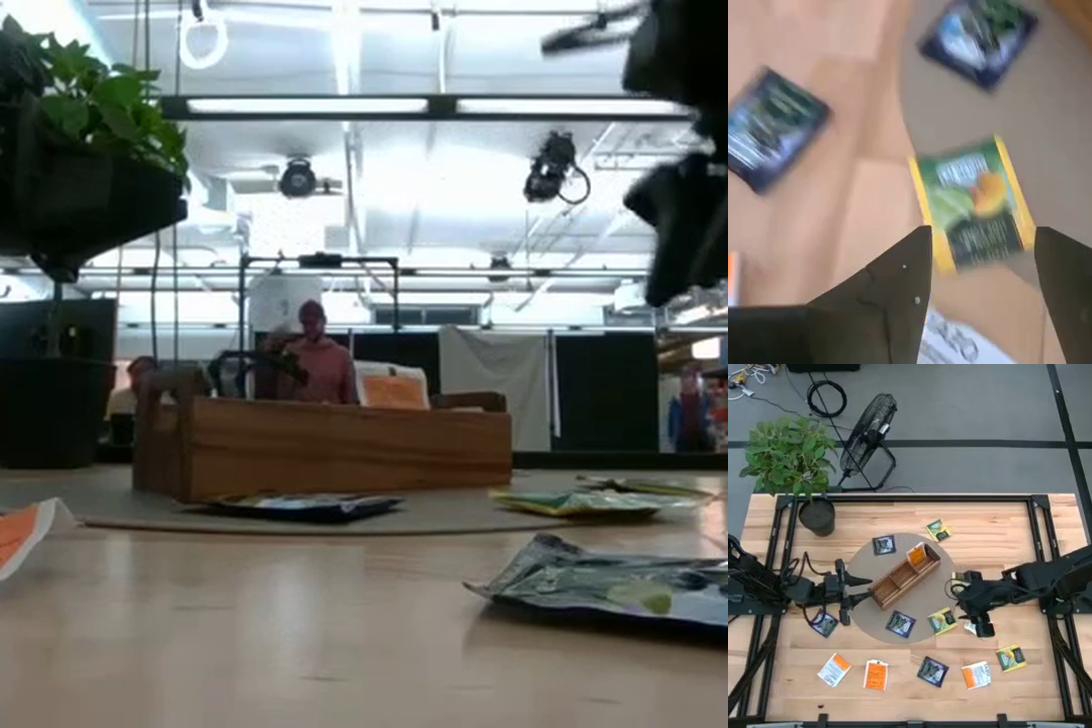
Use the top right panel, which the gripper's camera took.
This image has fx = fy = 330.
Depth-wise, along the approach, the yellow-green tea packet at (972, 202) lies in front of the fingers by 0.096 metres.
